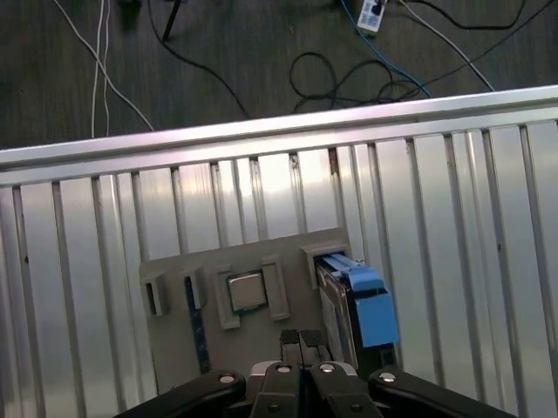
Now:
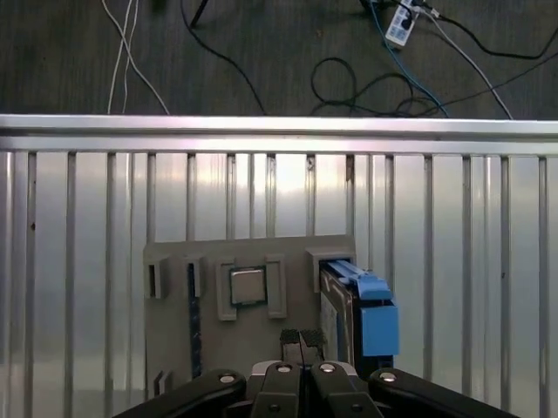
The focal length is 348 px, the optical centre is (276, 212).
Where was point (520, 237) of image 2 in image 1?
[510, 207]
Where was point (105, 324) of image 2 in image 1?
[111, 347]
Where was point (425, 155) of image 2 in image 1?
[406, 138]
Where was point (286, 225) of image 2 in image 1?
[277, 225]
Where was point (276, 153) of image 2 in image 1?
[259, 156]
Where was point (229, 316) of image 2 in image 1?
[232, 324]
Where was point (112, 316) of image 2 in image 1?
[116, 339]
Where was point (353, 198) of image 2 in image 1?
[341, 190]
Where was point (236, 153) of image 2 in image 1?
[219, 161]
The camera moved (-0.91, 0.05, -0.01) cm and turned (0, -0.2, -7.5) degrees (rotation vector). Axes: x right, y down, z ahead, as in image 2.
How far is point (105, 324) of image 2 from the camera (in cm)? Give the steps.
Same point in image 1: (111, 347)
Lens distortion: small
Without the rotation = (111, 347) rotated by (0, 0.2, 7.5) degrees = (96, 324)
Disparity in x = 96 - 105 = -9 px, too small to triangulate
Estimated depth ≈ 34.4 cm
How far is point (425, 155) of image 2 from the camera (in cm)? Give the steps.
Same point in image 1: (406, 138)
Lens distortion: small
Without the rotation = (406, 138) rotated by (0, 0.2, 7.5) degrees = (416, 156)
Disparity in x = 416 - 425 = -9 px, too small to triangulate
Estimated depth ≈ 35.6 cm
